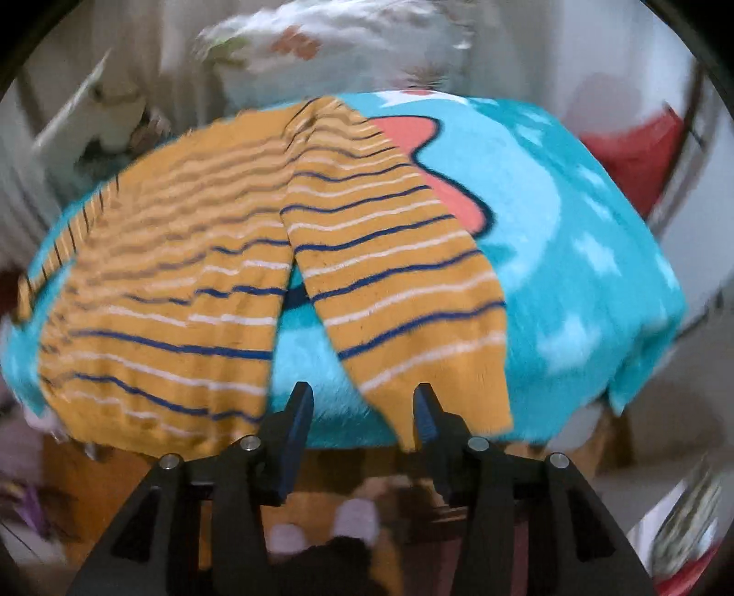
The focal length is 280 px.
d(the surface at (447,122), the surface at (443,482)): 15.4 in
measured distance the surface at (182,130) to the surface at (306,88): 12.1 in
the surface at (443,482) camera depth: 2.5 in
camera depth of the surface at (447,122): 11.7 in
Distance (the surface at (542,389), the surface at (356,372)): 5.0 in
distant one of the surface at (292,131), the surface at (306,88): the surface at (306,88)
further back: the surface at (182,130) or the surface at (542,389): the surface at (182,130)
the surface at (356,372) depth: 6.0 in
